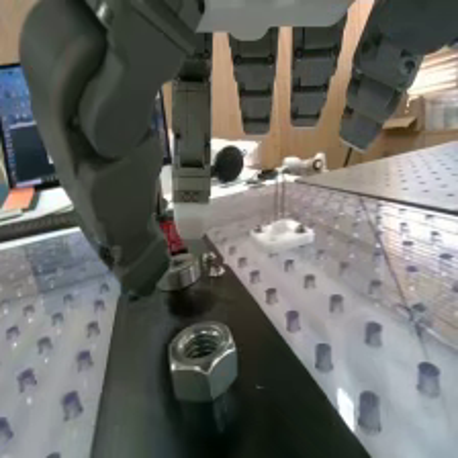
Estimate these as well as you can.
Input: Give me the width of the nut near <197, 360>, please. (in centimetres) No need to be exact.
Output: about 2 centimetres
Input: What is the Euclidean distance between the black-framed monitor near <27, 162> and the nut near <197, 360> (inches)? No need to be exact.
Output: about 44 inches
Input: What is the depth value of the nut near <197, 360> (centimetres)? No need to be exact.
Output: about 8 centimetres
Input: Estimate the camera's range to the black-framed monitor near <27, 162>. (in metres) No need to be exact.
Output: about 0.93 metres
